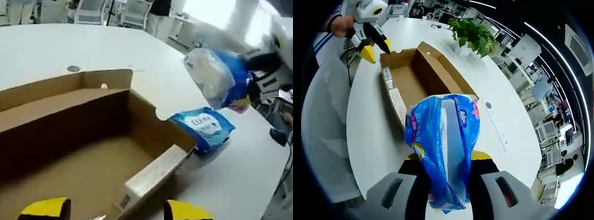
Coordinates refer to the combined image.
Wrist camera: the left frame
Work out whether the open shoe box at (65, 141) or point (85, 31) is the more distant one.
Depth comparison of the open shoe box at (65, 141) and point (85, 31): the farther is point (85, 31).
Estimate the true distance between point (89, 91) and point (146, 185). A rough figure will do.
distance from point (89, 91) to point (146, 185) is roughly 22 cm
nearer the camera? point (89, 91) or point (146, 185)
In the depth comparison of point (89, 91) and point (146, 185), the closer one is point (146, 185).
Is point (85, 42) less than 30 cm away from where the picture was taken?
no
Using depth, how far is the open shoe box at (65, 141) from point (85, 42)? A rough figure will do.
The open shoe box at (65, 141) and point (85, 42) are 57 cm apart.
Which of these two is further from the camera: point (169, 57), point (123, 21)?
Of the two, point (169, 57) and point (123, 21), the farther is point (123, 21).
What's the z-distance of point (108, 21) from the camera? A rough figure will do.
The range from the camera to point (108, 21) is 347 cm.
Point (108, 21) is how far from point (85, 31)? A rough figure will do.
As the crow flies, point (85, 31) to point (108, 21) is 300 cm.
